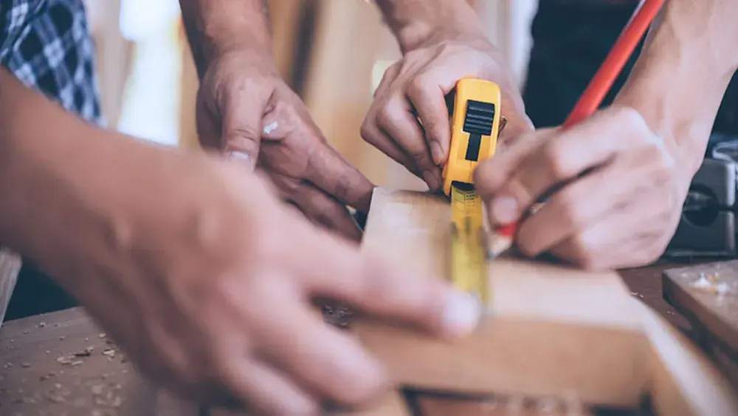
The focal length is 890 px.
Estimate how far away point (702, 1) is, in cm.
59.2
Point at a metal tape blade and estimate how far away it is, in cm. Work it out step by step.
Position in the image: (468, 243)
Edges: (462, 184), (483, 304)
Apparent size = √((483 − 462)² + (304 − 184)²) = 122 px
Real size ≈ 6.7 cm
Distance = focal length × real size / apparent size = 890 × 6.7 / 122 = 48.9 cm
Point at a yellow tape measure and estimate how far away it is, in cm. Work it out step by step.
Position in the image: (460, 181)
Edges: (467, 292), (474, 79)
Apparent size = √((474 − 467)² + (292 − 79)²) = 213 px
Real size ≈ 13.5 cm
Distance = focal length × real size / apparent size = 890 × 13.5 / 213 = 56.4 cm
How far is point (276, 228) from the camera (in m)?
0.370
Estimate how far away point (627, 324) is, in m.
0.418
